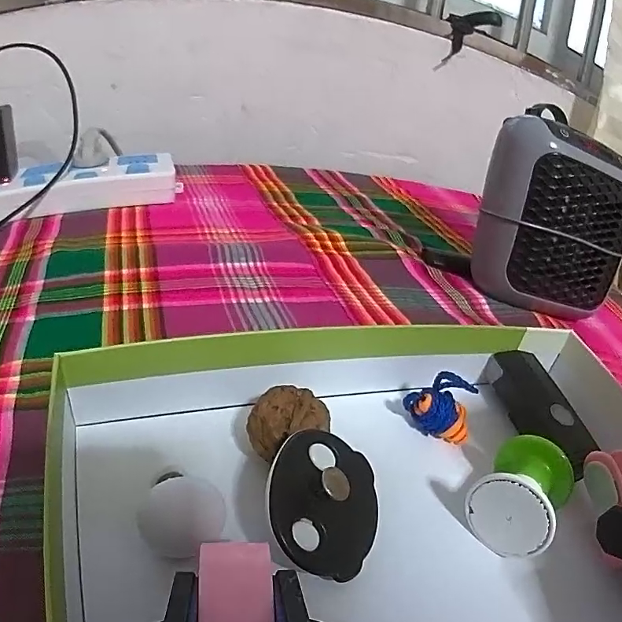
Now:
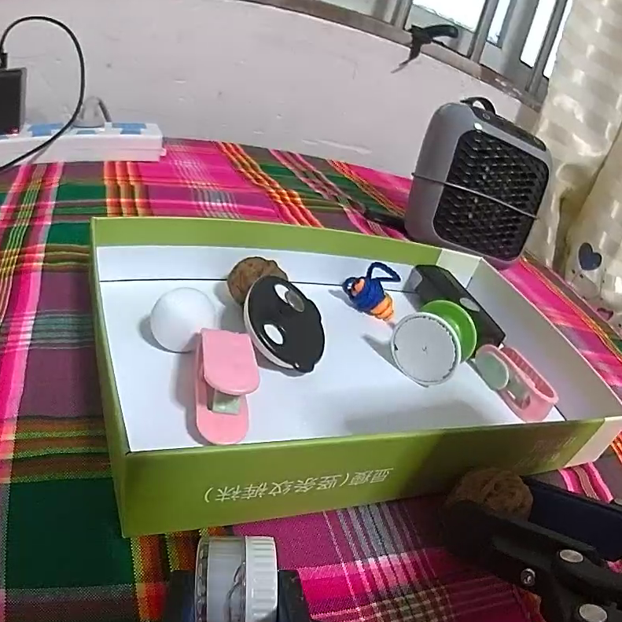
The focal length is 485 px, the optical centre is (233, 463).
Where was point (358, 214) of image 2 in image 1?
[414, 256]
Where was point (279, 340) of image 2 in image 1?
[313, 543]
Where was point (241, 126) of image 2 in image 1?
[272, 143]
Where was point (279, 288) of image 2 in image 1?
[316, 451]
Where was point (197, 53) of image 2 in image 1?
[212, 64]
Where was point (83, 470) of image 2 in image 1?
out of view
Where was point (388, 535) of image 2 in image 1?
out of view
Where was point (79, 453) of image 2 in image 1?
out of view
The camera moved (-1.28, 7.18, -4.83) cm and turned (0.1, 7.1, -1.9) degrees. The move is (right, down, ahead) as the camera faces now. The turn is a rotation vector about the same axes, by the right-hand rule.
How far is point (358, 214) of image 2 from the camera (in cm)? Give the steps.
In image 1: (414, 256)
Lens distortion: too large to triangulate
Depth ≈ 37.0 cm
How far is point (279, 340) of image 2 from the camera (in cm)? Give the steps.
In image 1: (313, 543)
Lens distortion: small
With the camera's turn undone = (313, 543) rotated by (-0.1, -7.1, 1.9) degrees = (250, 544)
Shift in y = 544 - 340 = 204 px
Pixels from centre = 544 - 463 = 81 px
Depth = (focal length × move down - pixels from centre × move ahead) / shift = (485 × 7.18 - 81 × (-4.83)) / 204 = (3482.3 - (-391.23)) / 204 = 3873.53 / 204 = 19.0 cm
